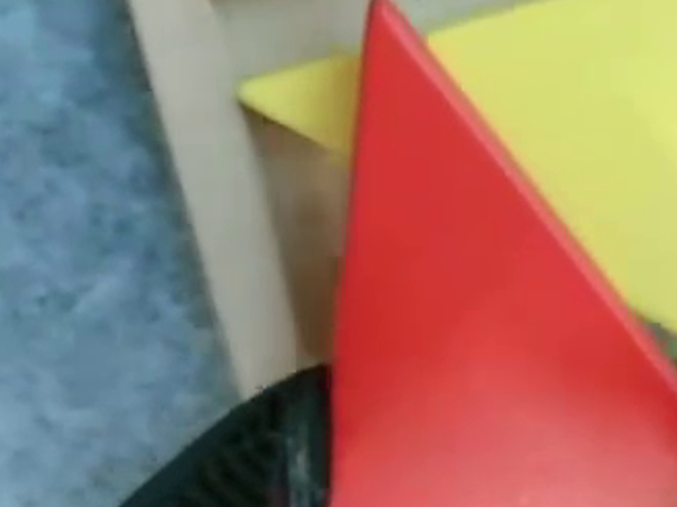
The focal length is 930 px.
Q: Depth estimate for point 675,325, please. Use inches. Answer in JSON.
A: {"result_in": 4.4}
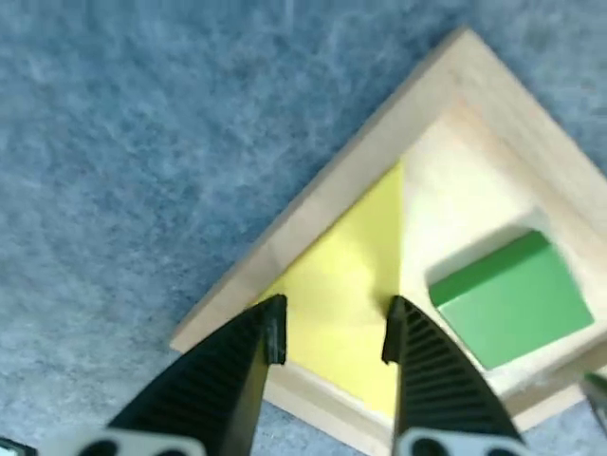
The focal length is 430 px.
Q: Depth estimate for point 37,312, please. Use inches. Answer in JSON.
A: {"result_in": 5.4}
